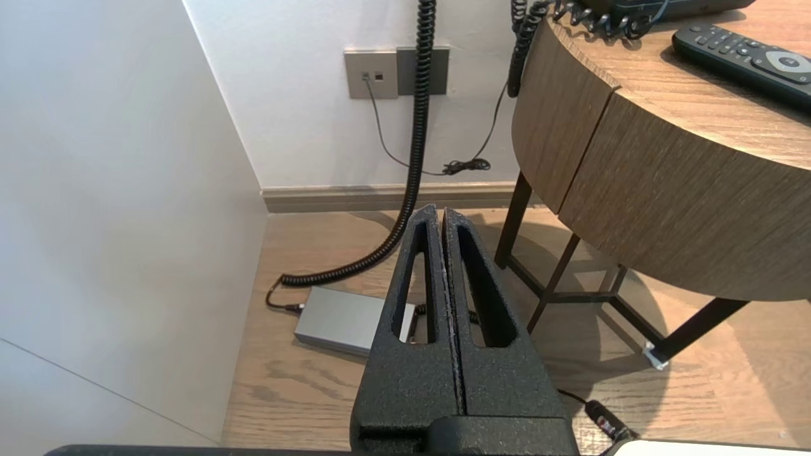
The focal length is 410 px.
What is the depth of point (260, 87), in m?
0.732
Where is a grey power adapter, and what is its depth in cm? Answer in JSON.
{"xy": [341, 320], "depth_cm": 79.4}
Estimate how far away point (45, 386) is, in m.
0.379
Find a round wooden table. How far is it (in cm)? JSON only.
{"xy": [664, 189], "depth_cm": 32.3}
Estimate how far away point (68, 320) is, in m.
0.404
